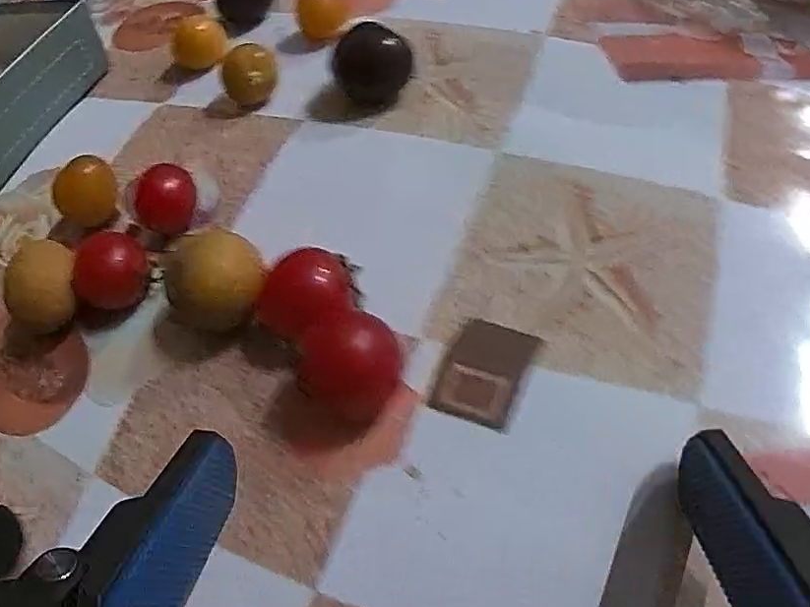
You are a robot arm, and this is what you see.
Q: the small brown card @ (x=482, y=374) broader than 0.03 meters
Answer yes or no.
A: No
Q: Check whether the width of the red tomato @ (x=351, y=360) is under 0.05 meters. Answer yes or no.
A: Yes
